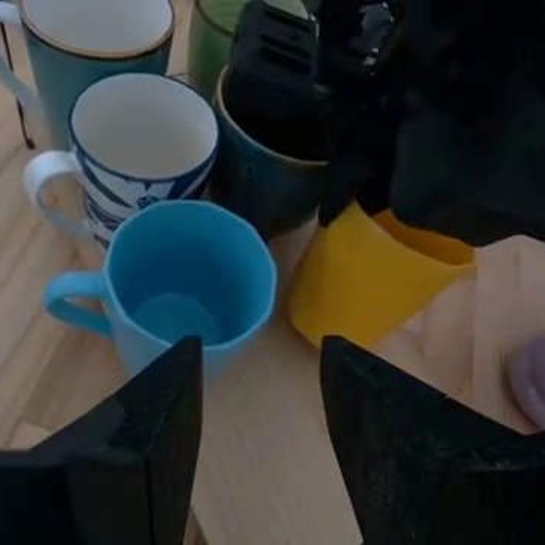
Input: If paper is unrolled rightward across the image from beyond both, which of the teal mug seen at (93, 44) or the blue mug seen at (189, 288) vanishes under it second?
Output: The blue mug
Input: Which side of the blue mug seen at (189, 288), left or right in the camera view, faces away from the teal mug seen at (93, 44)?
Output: Right
